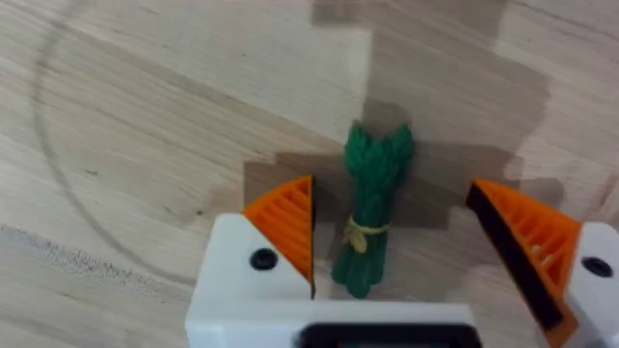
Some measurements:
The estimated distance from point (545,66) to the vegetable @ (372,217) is 11 centimeters.
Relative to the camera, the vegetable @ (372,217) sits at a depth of 18 centimeters.
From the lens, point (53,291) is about 25 centimeters away.
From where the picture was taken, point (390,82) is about 18 centimeters away.
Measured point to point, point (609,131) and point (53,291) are 36 centimeters apart.
